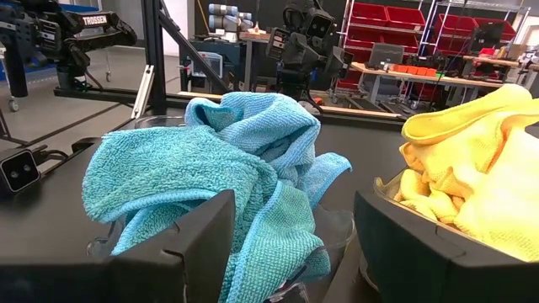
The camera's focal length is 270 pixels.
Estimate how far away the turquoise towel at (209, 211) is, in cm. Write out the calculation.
Real span ~ 19.4 cm
Endpoints: (92, 160), (328, 264)
Apparent span = sqrt((328 - 92)**2 + (264 - 160)**2) = 258 px
Depth = focal length * real span / apparent span = 270 * 19.4 / 258 = 20.3 cm
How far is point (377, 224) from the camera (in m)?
0.09
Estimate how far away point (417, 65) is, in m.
3.31
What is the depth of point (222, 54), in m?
2.65
